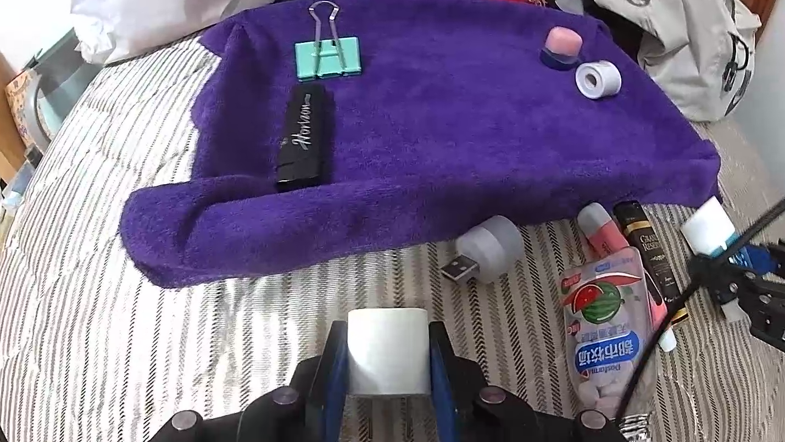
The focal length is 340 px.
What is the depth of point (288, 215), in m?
0.11
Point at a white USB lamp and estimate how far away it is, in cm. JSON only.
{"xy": [483, 246], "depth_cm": 13.0}
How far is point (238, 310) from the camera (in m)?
0.13
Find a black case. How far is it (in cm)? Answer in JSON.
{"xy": [307, 142], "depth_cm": 15.9}
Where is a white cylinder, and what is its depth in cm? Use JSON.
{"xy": [387, 351], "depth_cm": 10.2}
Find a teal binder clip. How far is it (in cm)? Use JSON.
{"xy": [328, 54], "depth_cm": 19.5}
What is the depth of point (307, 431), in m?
0.07
